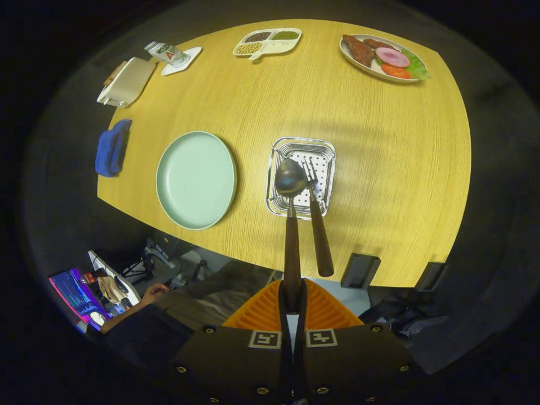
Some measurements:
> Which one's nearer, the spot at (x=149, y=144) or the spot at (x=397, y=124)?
the spot at (x=397, y=124)
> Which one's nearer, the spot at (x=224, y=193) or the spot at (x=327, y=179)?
the spot at (x=327, y=179)
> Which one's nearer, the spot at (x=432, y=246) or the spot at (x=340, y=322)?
the spot at (x=340, y=322)
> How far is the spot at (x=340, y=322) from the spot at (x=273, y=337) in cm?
about 3.9 centimetres
